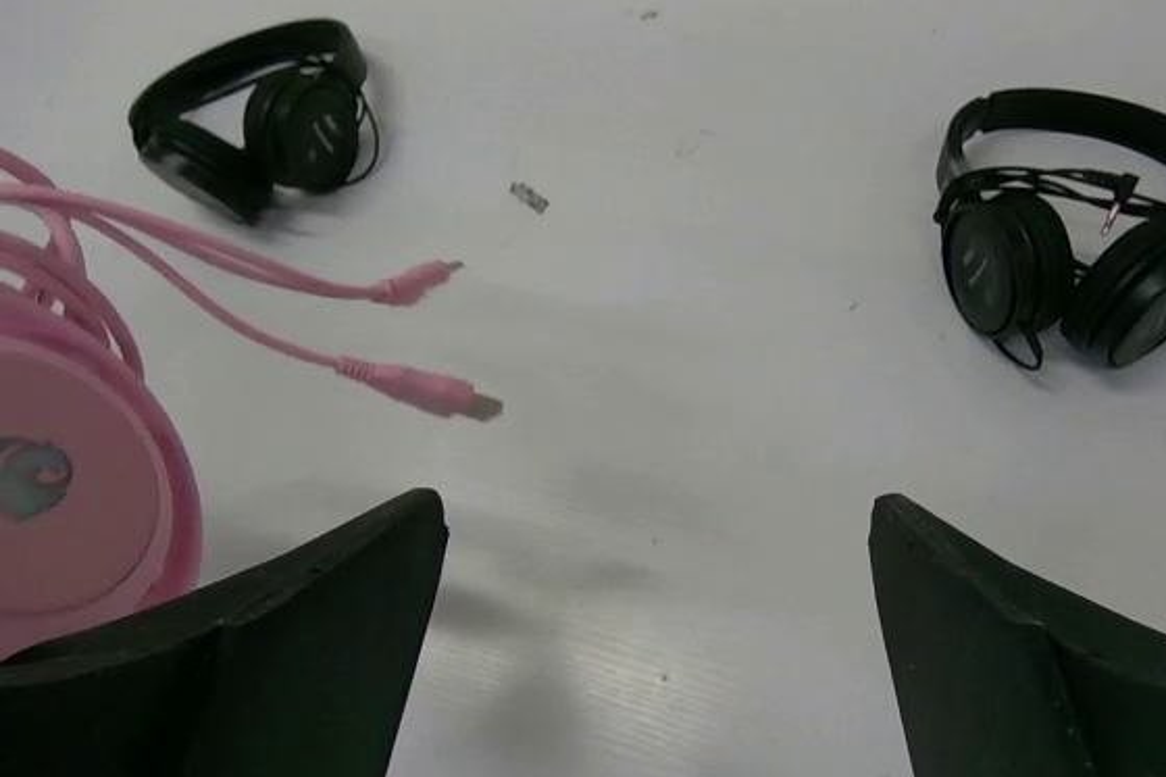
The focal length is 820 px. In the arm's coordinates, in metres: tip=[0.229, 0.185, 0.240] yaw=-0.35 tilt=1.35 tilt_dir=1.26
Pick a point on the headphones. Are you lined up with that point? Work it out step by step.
Headphones: at (1015, 278)
Spot straight below the gripper: (755, 693)
Offset right in the picture: about 0.125 m
Offset up in the picture: about 0.167 m
Picture right, in the arm's axes = (cos(yaw), sin(yaw)) = (cos(-0.35), sin(-0.35)) = (0.939, -0.343)
Picture up, in the arm's axes = (-sin(yaw), cos(yaw)) = (0.343, 0.939)
Move = offset right * picture right + offset up * picture up = 0.125 * (0.939, -0.343) + 0.167 * (0.343, 0.939) = (0.175, 0.114) m
Goal = tip + move = (0.229, 0.185) + (0.175, 0.114) = (0.404, 0.299) m
Length of the move = sqrt(0.175^2 + 0.114^2) = 0.209 m
Lined up (within 0.02 m)? 0.209 >= 0.02, so no
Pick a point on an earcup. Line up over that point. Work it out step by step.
Earcup: at (211, 171)
Spot straight below the gripper: (755, 693)
Offset right in the picture: about -0.297 m
Offset up in the picture: about 0.277 m
Picture right, in the arm's axes = (cos(yaw), sin(yaw)) = (cos(-0.35), sin(-0.35)) = (0.939, -0.343)
Picture up, in the arm's axes = (-sin(yaw), cos(yaw)) = (0.343, 0.939)
Move = offset right * picture right + offset up * picture up = -0.297 * (0.939, -0.343) + 0.277 * (0.343, 0.939) = (-0.184, 0.362) m
Goal = tip + move = (0.229, 0.185) + (-0.184, 0.362) = (0.045, 0.547) m
Length of the move = sqrt((-0.184)^2 + 0.362^2) = 0.406 m
Lined up already (within 0.02 m)? 0.406 >= 0.02, so no
